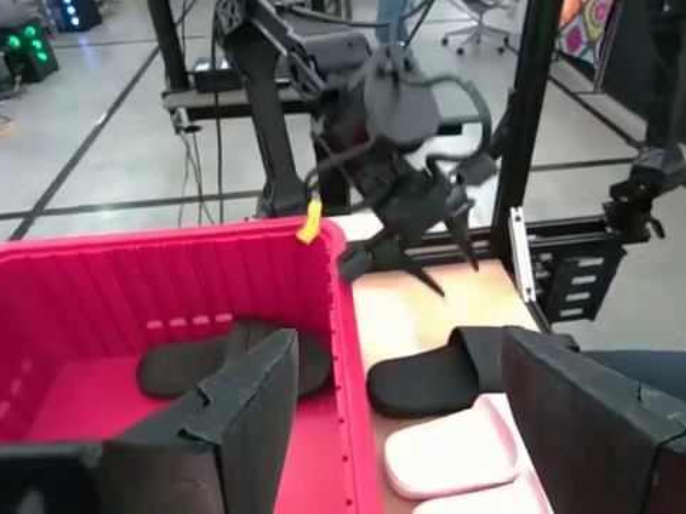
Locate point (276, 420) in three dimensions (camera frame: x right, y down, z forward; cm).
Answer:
(-1.2, 3.0, 8.4)

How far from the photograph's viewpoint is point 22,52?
411.7 cm

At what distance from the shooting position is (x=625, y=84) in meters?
3.374

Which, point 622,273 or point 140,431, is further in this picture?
point 622,273

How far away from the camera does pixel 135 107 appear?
370.0 centimetres

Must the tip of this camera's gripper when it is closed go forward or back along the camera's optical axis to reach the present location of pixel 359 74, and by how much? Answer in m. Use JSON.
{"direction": "forward", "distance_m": 0.307}

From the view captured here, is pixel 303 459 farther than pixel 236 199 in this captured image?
No

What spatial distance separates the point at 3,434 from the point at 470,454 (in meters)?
0.550

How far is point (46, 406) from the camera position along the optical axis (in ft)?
2.015

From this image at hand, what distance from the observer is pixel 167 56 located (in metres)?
1.106

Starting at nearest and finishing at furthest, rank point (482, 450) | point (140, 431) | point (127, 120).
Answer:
point (140, 431), point (482, 450), point (127, 120)

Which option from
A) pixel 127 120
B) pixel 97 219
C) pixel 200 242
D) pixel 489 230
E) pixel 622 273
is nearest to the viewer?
pixel 200 242

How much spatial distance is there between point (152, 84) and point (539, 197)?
11.024 ft

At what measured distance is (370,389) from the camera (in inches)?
23.14

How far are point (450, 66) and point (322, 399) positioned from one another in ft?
13.350

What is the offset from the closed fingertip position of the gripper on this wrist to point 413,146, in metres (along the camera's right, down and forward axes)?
(0.044, -0.110, 0.266)

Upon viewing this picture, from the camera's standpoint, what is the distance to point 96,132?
337.6 cm

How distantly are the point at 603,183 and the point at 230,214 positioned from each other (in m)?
2.137

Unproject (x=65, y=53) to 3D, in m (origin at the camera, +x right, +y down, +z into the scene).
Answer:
(-2.873, -2.107, 4.852)

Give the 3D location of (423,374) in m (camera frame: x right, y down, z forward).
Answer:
(0.105, 0.152, 0.592)

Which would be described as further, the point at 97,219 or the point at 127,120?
the point at 127,120

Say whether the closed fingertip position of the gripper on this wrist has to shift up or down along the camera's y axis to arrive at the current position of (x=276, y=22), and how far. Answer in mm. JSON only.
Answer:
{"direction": "up", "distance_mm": 259}

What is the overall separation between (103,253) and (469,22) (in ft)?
17.339

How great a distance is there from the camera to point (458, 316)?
0.727 meters

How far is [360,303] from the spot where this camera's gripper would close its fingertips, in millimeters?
652

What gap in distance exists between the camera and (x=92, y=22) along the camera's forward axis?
5306 millimetres

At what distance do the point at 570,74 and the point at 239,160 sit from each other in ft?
9.962
